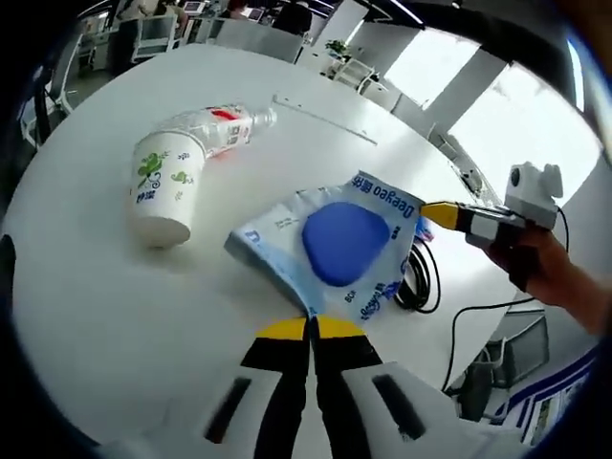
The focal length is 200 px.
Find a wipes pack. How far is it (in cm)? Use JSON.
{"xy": [332, 246], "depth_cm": 19.3}
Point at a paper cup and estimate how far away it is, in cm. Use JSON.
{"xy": [168, 158], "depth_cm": 11.7}
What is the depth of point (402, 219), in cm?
21.6
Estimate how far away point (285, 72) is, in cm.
56.9
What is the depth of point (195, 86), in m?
0.285
